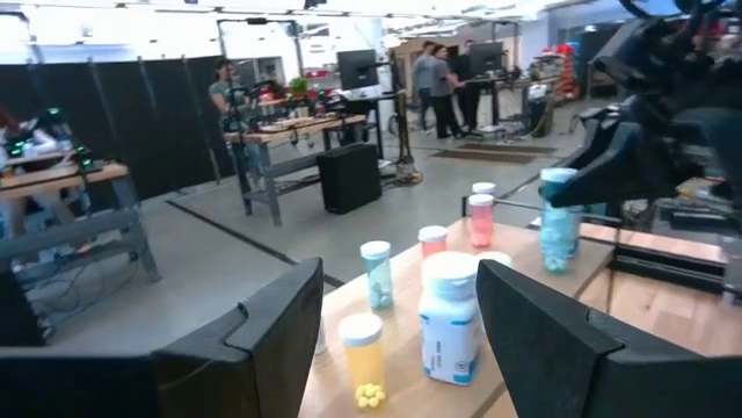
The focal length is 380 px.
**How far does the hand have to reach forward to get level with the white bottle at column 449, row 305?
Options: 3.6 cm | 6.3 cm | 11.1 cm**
11.1 cm

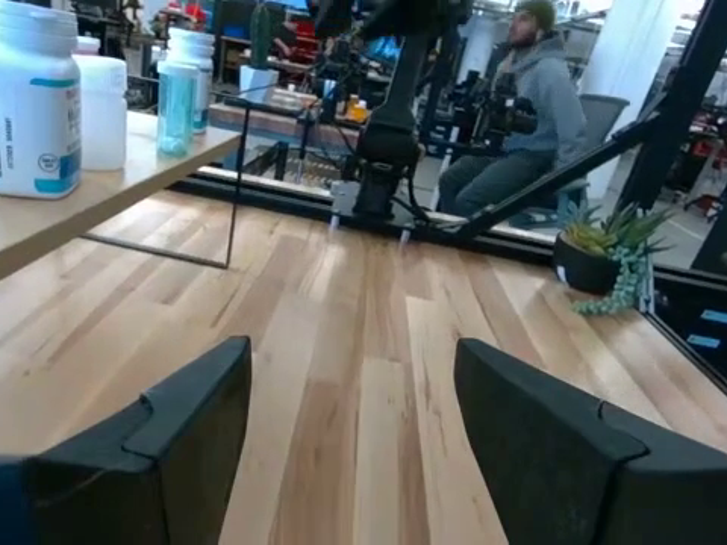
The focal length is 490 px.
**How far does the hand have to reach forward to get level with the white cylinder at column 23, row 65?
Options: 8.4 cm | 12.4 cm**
12.4 cm

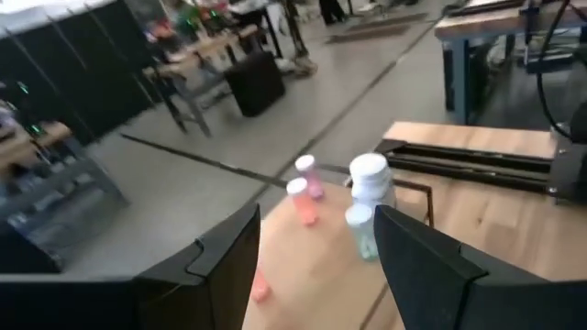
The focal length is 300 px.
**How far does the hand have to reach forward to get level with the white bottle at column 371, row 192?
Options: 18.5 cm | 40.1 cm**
18.5 cm

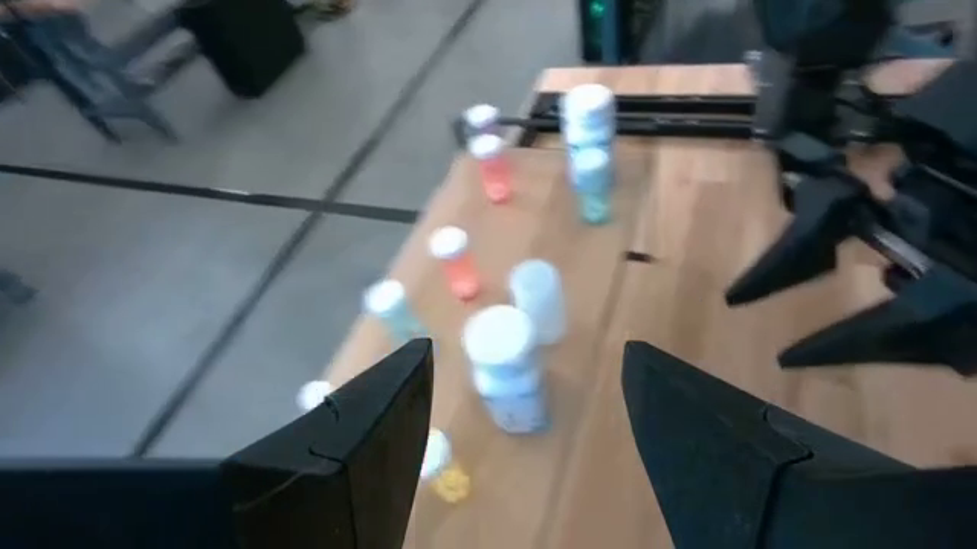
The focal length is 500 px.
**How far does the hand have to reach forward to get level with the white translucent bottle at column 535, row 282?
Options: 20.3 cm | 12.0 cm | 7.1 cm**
20.3 cm

